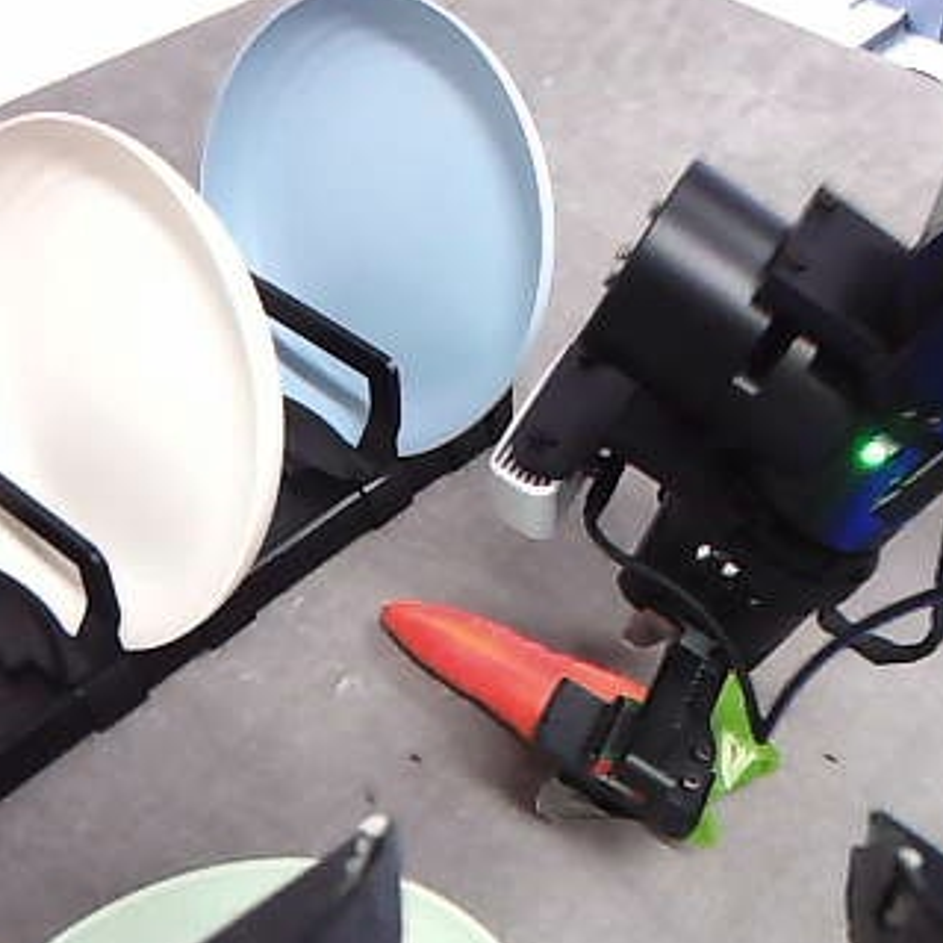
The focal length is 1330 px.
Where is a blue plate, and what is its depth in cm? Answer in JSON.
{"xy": [378, 184], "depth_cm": 59.5}
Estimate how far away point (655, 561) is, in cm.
42.9
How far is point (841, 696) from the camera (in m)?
0.56
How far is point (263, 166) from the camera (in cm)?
60.8
